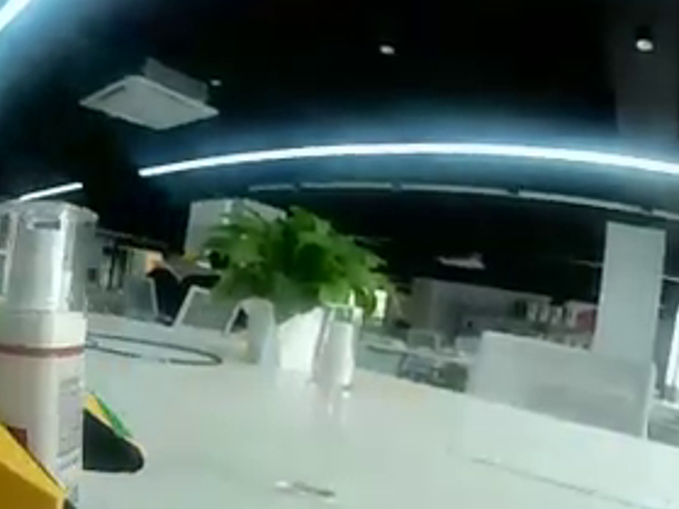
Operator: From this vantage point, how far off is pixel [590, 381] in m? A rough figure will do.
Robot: 1.1
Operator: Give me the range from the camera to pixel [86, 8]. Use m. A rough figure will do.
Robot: 2.9
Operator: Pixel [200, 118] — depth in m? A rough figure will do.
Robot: 4.3
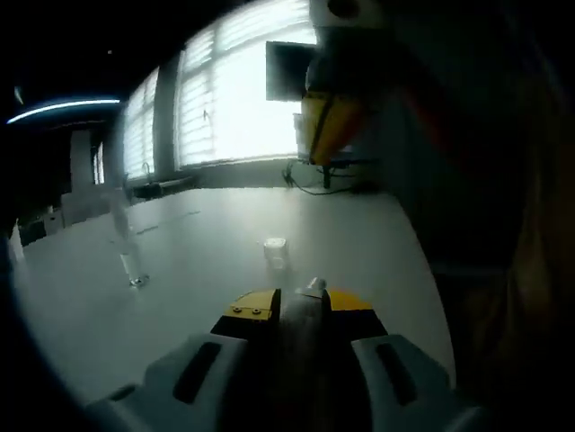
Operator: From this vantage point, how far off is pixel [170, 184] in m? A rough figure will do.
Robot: 1.4
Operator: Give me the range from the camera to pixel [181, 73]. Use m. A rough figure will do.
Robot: 1.7
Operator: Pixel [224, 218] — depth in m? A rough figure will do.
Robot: 0.5
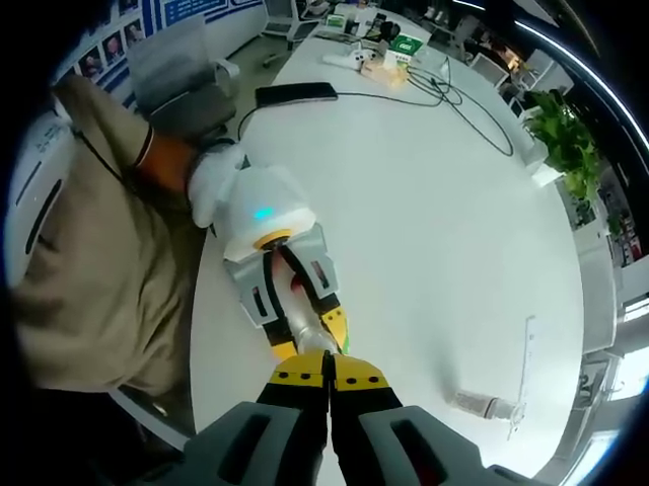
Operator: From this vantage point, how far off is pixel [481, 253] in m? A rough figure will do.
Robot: 0.3
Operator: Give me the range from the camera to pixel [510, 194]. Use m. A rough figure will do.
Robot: 0.4
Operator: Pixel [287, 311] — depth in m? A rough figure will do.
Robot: 0.2
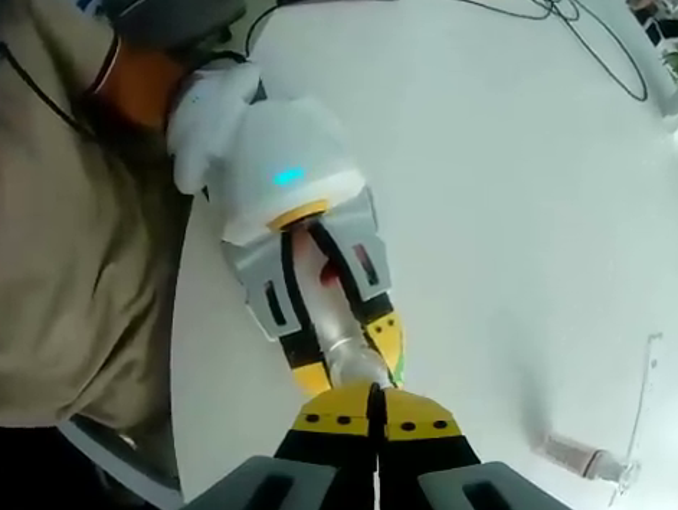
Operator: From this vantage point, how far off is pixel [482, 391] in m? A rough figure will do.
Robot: 0.2
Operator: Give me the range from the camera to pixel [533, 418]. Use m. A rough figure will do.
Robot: 0.2
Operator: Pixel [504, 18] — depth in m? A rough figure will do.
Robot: 0.3
